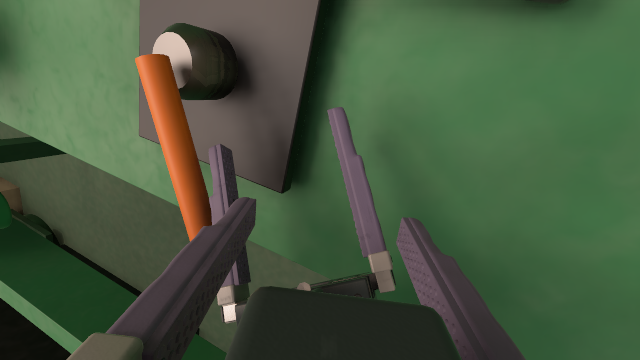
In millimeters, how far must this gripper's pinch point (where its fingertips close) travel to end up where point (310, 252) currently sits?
137

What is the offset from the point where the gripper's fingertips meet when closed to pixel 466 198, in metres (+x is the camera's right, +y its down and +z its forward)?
(0.108, -0.009, 0.058)

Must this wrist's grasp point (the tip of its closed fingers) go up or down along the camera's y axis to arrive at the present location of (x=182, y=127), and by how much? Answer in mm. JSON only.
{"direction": "up", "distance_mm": 60}

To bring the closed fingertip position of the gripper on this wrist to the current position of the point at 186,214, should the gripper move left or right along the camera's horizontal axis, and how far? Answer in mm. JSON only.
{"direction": "left", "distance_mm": 102}

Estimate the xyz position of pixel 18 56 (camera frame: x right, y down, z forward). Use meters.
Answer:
(-0.412, -0.169, 0.404)

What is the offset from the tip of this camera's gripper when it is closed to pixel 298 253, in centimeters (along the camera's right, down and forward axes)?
(-2.6, 5.2, 13.3)

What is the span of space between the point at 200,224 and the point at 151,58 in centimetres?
11.8

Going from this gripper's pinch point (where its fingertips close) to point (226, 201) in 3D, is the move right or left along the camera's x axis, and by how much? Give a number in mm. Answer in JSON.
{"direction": "left", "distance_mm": 69}

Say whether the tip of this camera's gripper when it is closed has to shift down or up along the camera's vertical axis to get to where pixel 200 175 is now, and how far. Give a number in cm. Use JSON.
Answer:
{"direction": "up", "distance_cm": 2.7}

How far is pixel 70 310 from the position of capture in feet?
2.467

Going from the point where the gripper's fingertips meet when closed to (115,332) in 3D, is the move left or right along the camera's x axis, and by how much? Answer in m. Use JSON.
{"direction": "left", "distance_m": 0.055}

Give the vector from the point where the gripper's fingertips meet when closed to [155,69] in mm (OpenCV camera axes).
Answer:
(-114, -97, 30)

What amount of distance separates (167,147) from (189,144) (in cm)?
1.4

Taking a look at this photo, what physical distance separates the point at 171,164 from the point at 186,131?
2.6 centimetres

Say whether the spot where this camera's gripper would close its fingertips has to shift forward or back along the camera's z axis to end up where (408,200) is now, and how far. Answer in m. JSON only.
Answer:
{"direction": "forward", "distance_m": 0.076}

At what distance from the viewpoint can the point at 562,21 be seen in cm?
17.9

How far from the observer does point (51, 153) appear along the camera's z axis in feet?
5.323

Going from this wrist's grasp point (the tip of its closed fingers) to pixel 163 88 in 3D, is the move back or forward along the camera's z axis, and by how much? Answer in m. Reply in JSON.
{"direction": "forward", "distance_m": 0.033}

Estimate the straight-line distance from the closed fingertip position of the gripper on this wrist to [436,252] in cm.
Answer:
6.1

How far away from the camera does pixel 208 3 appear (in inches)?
9.56
